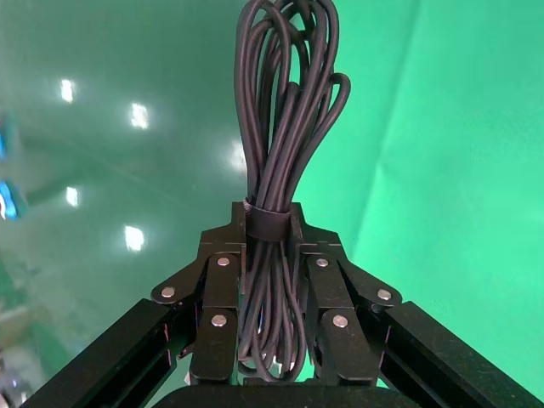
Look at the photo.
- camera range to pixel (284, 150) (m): 0.146
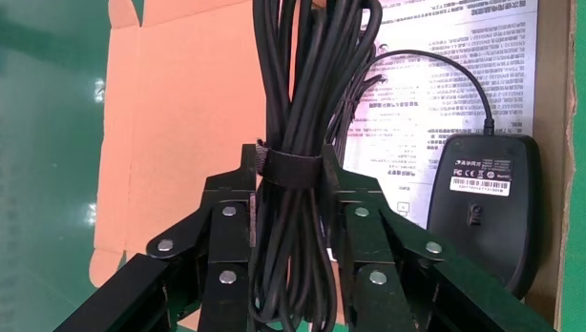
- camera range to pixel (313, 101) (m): 0.146
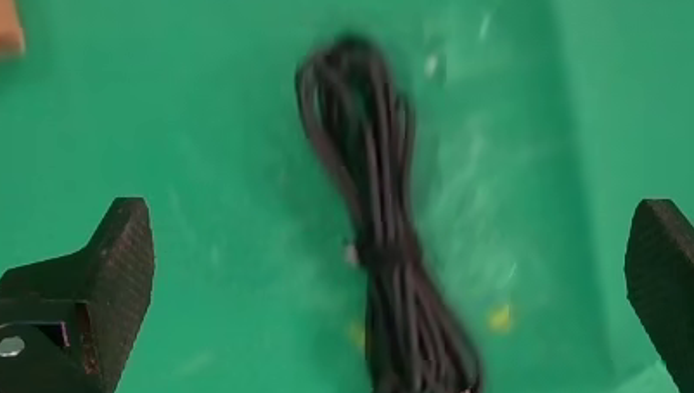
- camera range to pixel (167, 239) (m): 0.443
